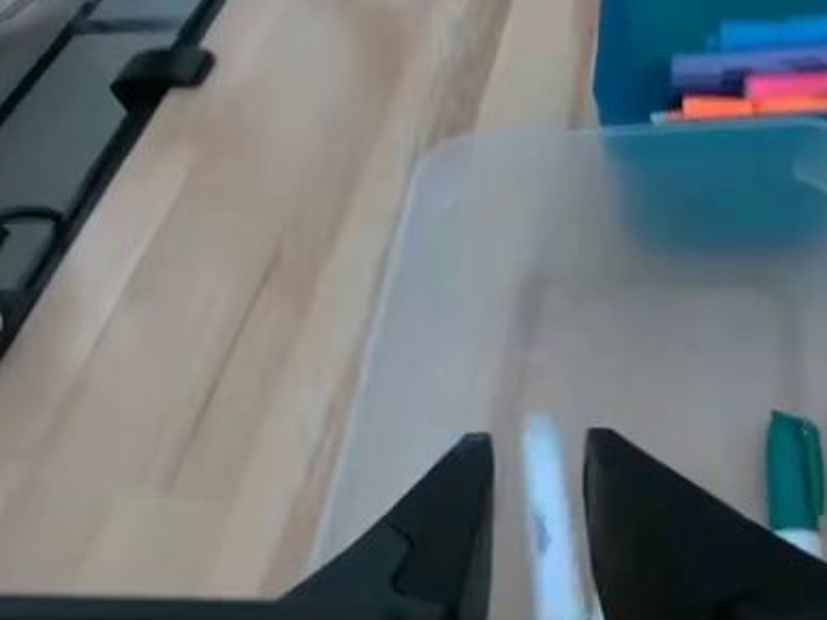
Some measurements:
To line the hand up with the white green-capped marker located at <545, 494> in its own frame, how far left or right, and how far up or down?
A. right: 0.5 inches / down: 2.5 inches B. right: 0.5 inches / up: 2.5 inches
A
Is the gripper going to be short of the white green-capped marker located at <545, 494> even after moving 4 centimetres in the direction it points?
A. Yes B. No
A
